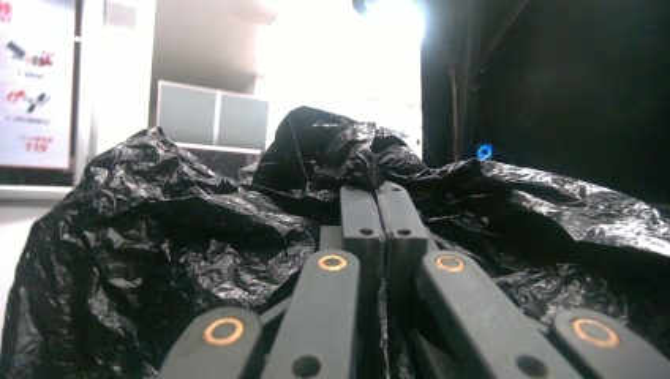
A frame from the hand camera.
pixel (52, 177) distance to camera (cm) = 118
camera-nearest of pixel (470, 73) and pixel (636, 179) = pixel (636, 179)
excess range of pixel (258, 63) relative to pixel (75, 125) (cm) = 179
pixel (636, 179)–pixel (609, 172) distance (cm) = 8
pixel (245, 21) observed depth (cm) = 269
depth to pixel (609, 172) (cm) = 118
Distance (pixel (52, 177), pixel (75, 125)) (cm) = 20
pixel (470, 73) ↔ pixel (245, 21) distance (cm) = 190
